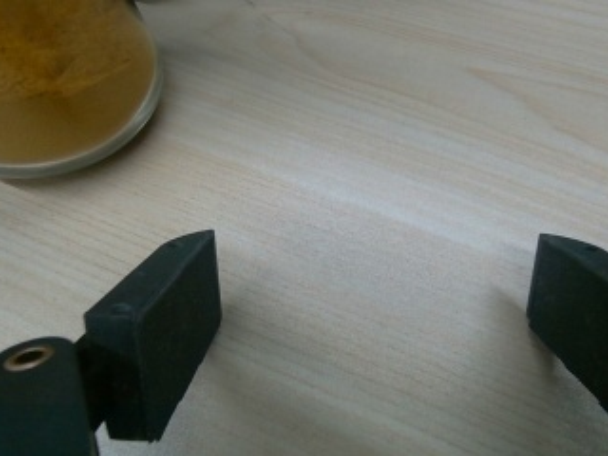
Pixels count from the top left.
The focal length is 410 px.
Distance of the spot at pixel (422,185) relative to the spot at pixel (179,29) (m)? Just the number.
0.091
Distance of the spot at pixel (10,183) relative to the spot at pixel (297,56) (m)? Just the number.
0.080
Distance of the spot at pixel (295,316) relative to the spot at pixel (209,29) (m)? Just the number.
0.096
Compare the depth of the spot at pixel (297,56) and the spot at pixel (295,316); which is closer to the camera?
spot at pixel (295,316)
